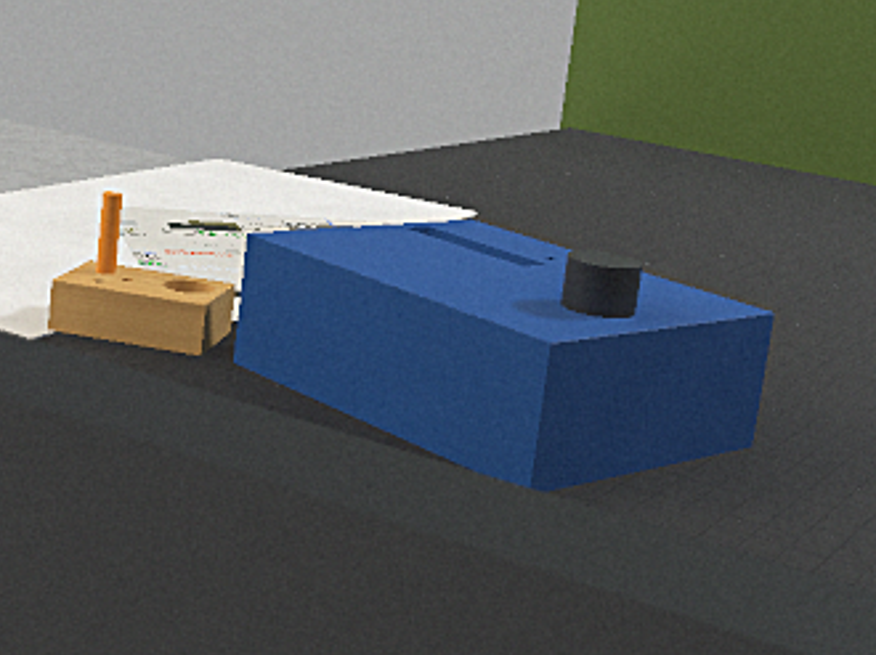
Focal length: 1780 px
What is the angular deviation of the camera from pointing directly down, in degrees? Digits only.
76
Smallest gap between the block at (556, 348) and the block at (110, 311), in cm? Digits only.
1.7
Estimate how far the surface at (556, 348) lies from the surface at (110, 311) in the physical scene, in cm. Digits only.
26.5
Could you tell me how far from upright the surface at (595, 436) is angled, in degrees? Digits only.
0
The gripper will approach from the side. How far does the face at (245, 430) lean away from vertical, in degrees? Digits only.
90
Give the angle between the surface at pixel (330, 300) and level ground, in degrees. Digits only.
90
